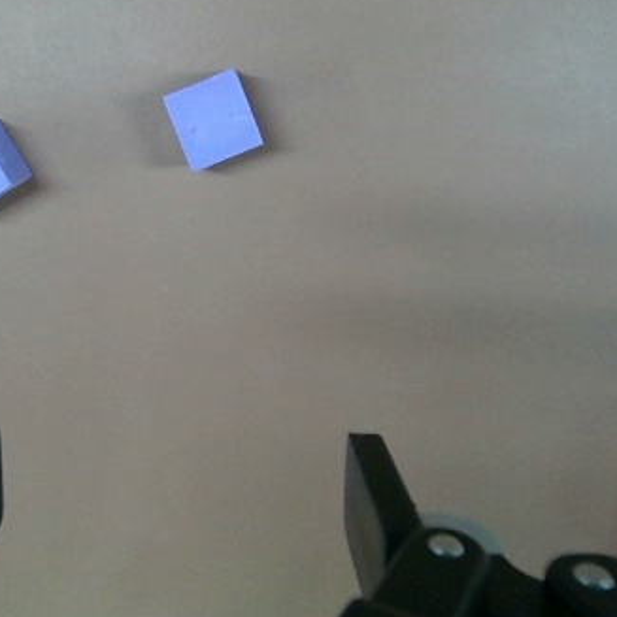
Q: Find how much the purple cubes at (214,119) is above or below the end effector axis, per the wrist camera. Measure in centimeters. Answer in a sentence.
A: In the end effector frame, the vertical misalignment between the approach axis and the purple cubes at (214,119) is 9.3 centimeters up.
Q: Quick one: lateral offset from the jaws to the purple cubes at (214,119) (centimeters)? Answer in a sentence.
A: The lateral move that lines the hand up with the purple cubes at (214,119) is 0.6 centimeters to the right.
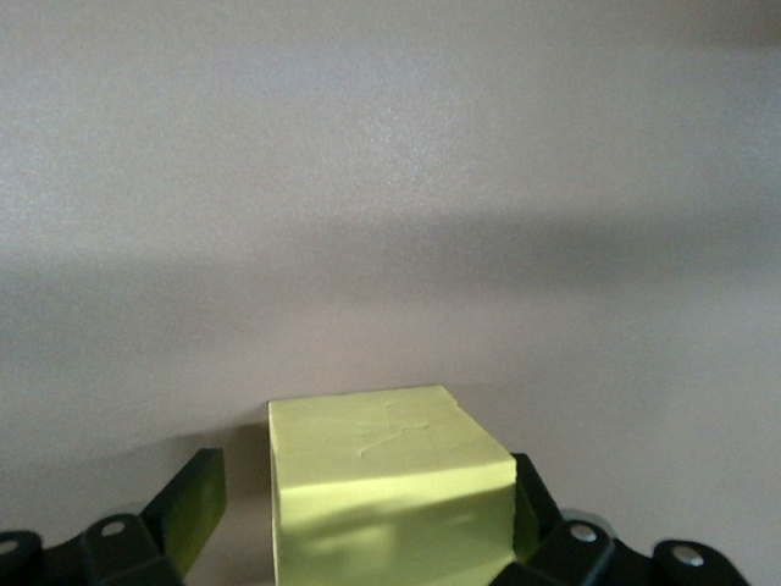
Q: Quick one: lateral offset from the jaws to the yellow foam cube at (388,486) (centimeters)? Answer in a sentence.
A: The lateral move that lines the hand up with the yellow foam cube at (388,486) is 0.9 centimeters to the right.
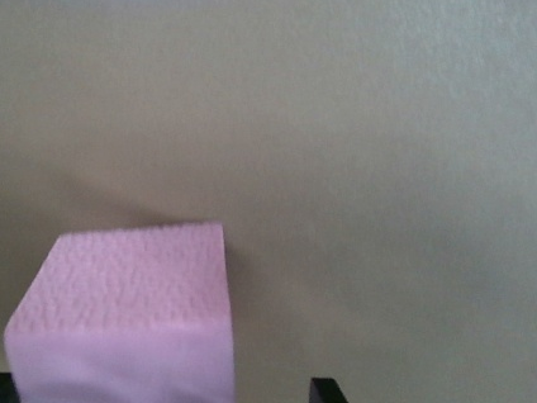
Q: Quick one: lateral offset from the jaws to the pink block at (129,350) (centimeters)? Answer in a sentence.
A: The lateral move that lines the hand up with the pink block at (129,350) is 0.7 centimeters to the left.
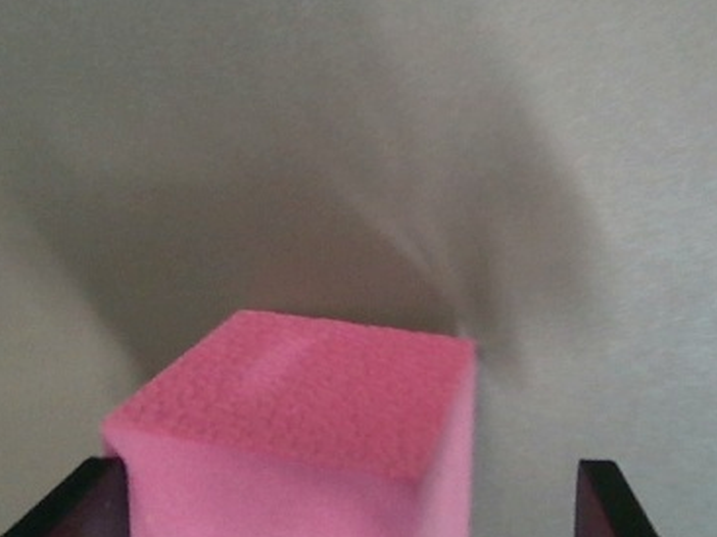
Q: Quick one: lateral offset from the jaws to the deeper pink block at (298,496) (centimeters)? Answer in a sentence.
A: The lateral move that lines the hand up with the deeper pink block at (298,496) is 0.8 centimeters to the left.
